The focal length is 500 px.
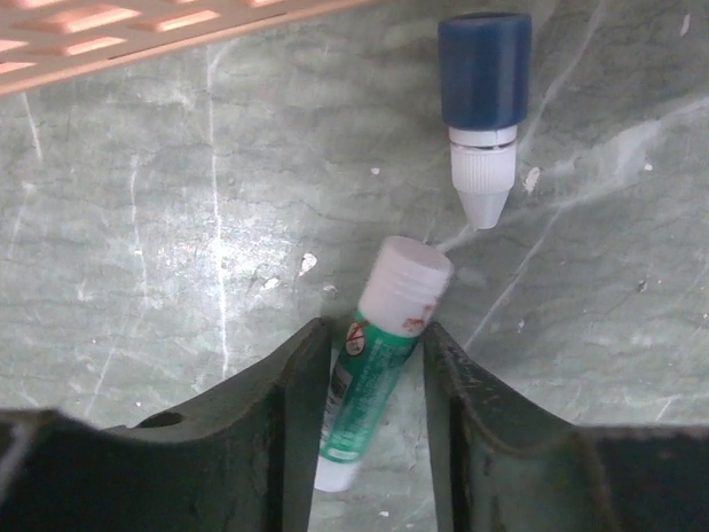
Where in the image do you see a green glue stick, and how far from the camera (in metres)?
[362, 393], 0.142 metres

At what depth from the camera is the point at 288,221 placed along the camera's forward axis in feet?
0.464

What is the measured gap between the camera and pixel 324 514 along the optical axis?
18.3 centimetres

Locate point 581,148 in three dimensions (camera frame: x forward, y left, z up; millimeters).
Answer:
(128, -61, 32)

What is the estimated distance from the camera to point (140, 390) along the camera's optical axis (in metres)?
0.166

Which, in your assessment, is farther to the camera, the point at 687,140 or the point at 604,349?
the point at 604,349

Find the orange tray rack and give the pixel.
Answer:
(85, 37)

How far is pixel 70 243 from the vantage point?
14.8cm

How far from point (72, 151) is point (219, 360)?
0.236 ft

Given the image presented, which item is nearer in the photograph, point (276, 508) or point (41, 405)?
point (276, 508)

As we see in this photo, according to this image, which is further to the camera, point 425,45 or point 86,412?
point 86,412

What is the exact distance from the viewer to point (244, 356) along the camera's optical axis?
6.23 inches

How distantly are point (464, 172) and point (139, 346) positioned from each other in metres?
0.113

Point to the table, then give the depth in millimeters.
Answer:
(656, 219), 134 millimeters

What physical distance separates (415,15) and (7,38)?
8.3cm

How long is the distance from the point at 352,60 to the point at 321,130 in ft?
0.063

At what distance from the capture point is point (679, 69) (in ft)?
0.392

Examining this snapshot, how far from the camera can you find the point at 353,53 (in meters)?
0.124

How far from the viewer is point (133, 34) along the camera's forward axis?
104 mm

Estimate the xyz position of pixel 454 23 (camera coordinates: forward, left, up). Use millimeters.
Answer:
(105, -22, 52)
